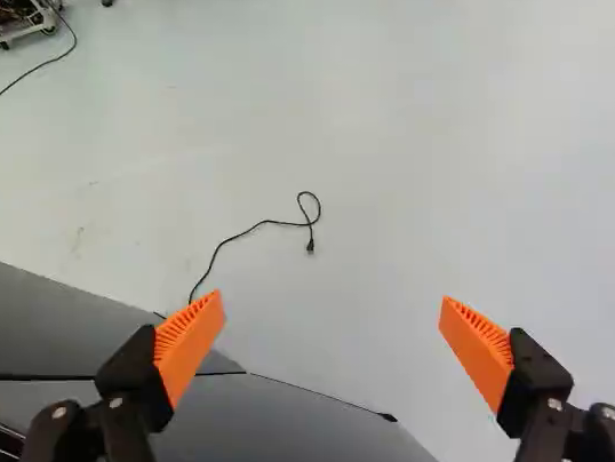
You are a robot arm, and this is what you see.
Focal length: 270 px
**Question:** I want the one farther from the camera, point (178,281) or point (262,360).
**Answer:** point (178,281)

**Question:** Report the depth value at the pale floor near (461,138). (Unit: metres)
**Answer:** 1.24 metres

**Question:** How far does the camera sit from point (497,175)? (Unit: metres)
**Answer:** 1.13 metres

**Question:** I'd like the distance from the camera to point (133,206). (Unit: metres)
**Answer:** 1.26 metres

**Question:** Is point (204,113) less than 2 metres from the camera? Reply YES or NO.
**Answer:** YES

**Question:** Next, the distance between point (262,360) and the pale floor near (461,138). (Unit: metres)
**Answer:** 1.28 metres

